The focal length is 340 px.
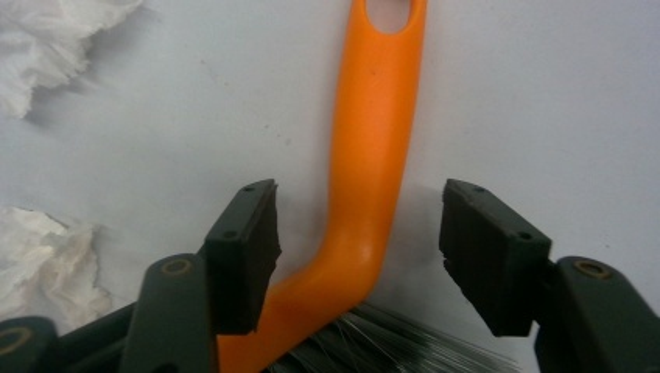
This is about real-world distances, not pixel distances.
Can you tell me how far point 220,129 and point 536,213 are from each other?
0.112 metres

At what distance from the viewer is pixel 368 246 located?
0.328 ft

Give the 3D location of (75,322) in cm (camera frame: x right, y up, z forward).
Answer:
(-8.6, -4.6, 11.4)

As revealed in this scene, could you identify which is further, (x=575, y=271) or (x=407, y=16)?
(x=407, y=16)

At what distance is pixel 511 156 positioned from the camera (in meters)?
0.115

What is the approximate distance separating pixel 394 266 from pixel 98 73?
0.404 ft

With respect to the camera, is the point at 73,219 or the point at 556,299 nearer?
the point at 556,299

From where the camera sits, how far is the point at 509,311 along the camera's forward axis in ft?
0.229

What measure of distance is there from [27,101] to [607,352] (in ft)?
0.519

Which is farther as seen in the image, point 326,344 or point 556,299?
point 326,344

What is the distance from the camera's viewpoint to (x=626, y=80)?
115 millimetres

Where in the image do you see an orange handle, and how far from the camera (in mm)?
(374, 132), 100 mm

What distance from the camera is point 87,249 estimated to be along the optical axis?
0.368 ft

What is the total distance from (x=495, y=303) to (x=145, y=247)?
0.109m

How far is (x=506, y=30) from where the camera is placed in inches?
4.55

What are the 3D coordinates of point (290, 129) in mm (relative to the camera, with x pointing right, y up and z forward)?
(-13, 19, 116)

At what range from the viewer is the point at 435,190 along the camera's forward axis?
0.377 feet

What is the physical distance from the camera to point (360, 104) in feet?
0.330
